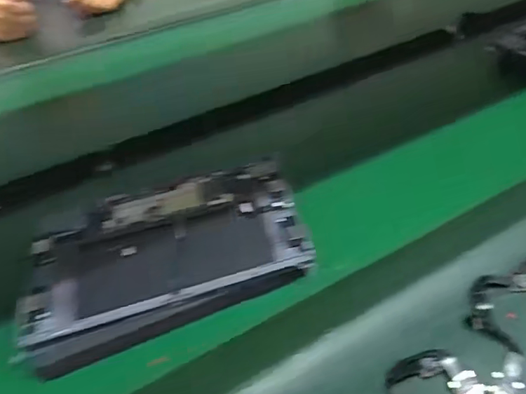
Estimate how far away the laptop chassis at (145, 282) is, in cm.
50.1
